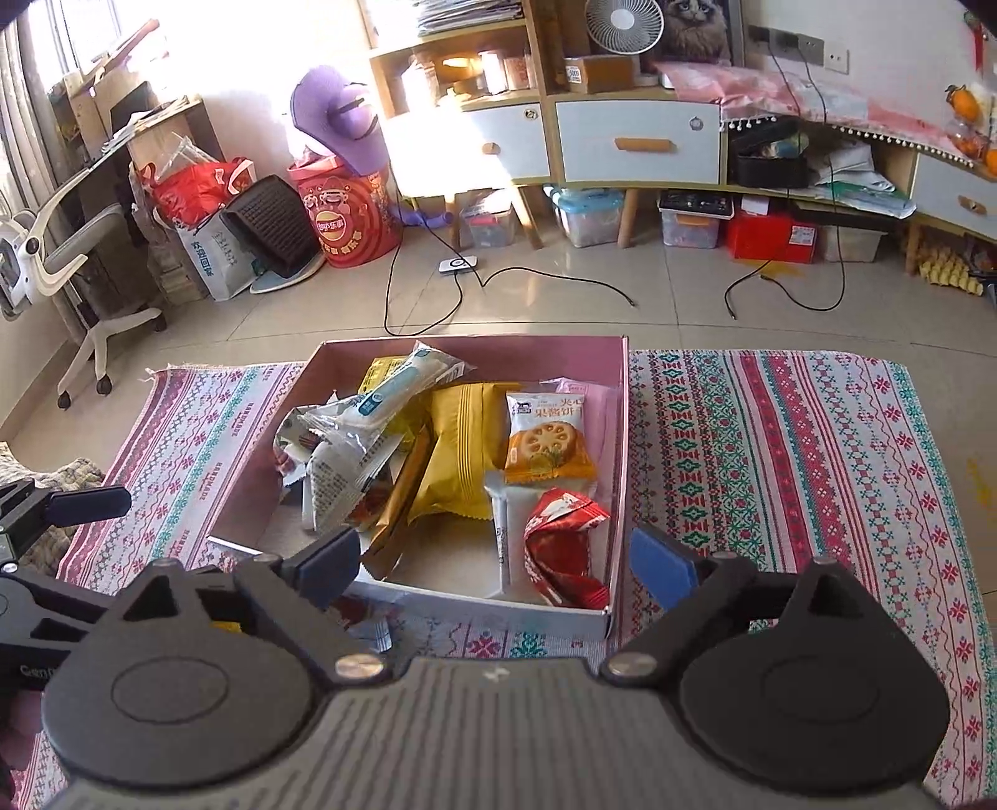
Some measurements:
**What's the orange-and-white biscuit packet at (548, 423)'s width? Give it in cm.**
approx. 4.2 cm

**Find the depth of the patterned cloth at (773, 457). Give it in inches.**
approx. 10.7 in

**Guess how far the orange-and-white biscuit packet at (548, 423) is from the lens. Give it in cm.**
approx. 26.7 cm

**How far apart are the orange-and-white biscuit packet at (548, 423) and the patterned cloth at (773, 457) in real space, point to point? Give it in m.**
approx. 0.159 m

